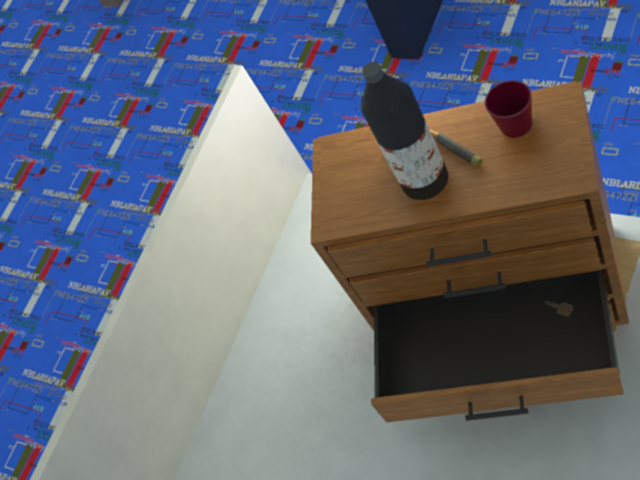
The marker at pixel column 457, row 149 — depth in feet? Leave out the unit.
5.7

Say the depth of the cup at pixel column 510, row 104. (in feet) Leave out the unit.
5.7

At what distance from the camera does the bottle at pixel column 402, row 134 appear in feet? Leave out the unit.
5.2

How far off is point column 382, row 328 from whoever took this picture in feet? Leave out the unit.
6.5

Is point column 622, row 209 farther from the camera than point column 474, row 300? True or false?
true

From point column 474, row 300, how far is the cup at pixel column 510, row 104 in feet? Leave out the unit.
1.5

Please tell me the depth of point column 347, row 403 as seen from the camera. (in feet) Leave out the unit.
7.1

